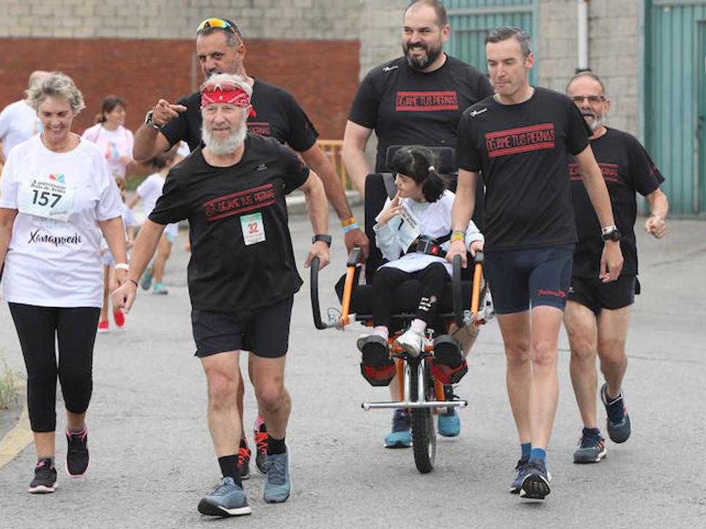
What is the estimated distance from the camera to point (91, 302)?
14.2m

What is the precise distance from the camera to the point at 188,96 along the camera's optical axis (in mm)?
14697

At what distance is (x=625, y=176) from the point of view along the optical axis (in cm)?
1534

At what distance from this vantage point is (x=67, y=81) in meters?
14.3

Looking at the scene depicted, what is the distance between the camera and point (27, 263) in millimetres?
14050

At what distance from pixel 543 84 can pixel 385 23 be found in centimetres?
442

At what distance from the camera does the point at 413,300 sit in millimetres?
14472

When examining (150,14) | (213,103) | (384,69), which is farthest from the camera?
(150,14)

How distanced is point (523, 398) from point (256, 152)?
1.82 meters

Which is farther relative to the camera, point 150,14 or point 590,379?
point 150,14

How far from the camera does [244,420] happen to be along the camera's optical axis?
56.6ft

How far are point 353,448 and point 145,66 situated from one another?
5306 cm

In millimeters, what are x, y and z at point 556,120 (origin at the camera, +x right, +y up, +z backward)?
(916, 647, -13752)

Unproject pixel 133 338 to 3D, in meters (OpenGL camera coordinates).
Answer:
(-1.72, -0.58, -23.86)

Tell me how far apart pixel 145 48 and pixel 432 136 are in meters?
53.1

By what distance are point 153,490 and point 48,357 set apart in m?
0.81

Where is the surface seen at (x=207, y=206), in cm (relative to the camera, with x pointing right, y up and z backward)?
(-63, 25, -1323)

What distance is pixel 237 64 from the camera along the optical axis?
1436cm

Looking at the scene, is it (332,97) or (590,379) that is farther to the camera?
(332,97)

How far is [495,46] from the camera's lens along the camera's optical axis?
13.6 metres

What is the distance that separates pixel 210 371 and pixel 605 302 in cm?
282

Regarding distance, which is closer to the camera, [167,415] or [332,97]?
[167,415]

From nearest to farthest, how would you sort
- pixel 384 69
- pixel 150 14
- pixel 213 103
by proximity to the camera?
pixel 213 103 < pixel 384 69 < pixel 150 14
